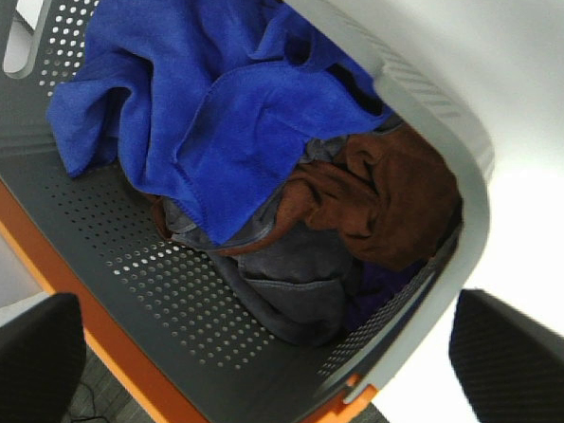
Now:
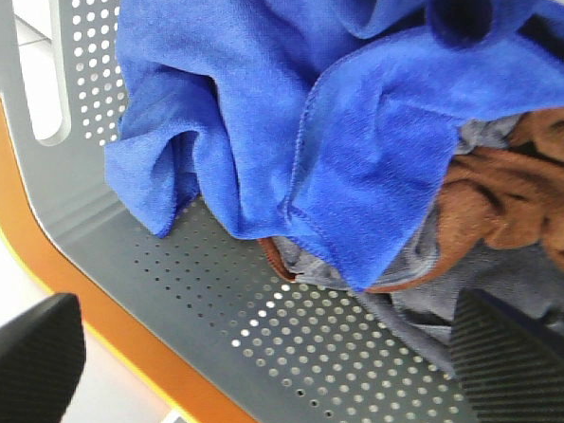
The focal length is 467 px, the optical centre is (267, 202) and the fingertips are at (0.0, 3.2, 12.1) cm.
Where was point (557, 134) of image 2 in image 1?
[358, 156]
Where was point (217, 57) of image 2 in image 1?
[159, 47]
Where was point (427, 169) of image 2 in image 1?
[280, 165]
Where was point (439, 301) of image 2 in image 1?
[268, 262]
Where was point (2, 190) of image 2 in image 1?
out of view
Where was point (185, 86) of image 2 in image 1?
[130, 64]
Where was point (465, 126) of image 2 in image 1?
[310, 144]
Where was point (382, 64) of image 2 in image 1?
[265, 85]
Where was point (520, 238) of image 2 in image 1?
[326, 223]
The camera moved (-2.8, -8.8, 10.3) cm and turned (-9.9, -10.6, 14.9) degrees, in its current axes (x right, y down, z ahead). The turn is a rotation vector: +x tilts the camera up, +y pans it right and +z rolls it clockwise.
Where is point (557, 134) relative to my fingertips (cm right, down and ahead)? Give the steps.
Same point in image 1: (358, 156)
Lens distortion: small
Without the rotation = (358, 156) rotated by (9.9, 10.6, -14.9) degrees = (429, 32)
Parallax in x = 429 - 557 = -128 px
Pixels from centre = 429 - 267 = 162 px
Depth = (focal length * move right - pixels from centre * move ahead) / parallax = (467 * (-2.8) - 162 * 10.3) / (-128) = (-1307.6 - 1668.6) / (-128) = -2976.2 / (-128) = 23.3 cm
Right of the camera ≈ 14.3 cm
Down from the camera ≈ -3.4 cm
Offset = (right, down, depth) - fingertips = (14.3, -3.4, 23.3) - (0.0, 3.2, 12.1) = (14.3, -6.6, 11.2) cm
If I closed now, would that point be between the fingertips? no
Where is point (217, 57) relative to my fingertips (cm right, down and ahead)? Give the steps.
Same point in image 1: (159, 47)
Lens distortion: small
Without the rotation = (159, 47) rotated by (9.9, 10.6, -14.9) degrees = (194, -17)
Parallax in y = -17 - 57 = -74 px
Pixels from centre = -17 - 202 = -219 px
Depth = (focal length * move down - pixels from centre * move ahead) / parallax = (467 * (-8.8) - (-219) * 10.3) / (-74) = (-4109.6 - (-2255.7)) / (-74) = -1853.9 / (-74) = 25.1 cm
Right of the camera = (x - centre x) * depth / focal length = (217 - 267) * 25.1 / 467 = -2.7 cm
Down from the camera = (y - centre y) * depth / focal length = (57 - 202) * 25.1 / 467 = -7.8 cm
Offset = (right, down, depth) - fingertips = (-2.7, -7.8, 25.1) - (0.0, 3.2, 12.1) = (-2.7, -11.0, 13.0) cm
If I closed now, would that point be between the fingertips? no
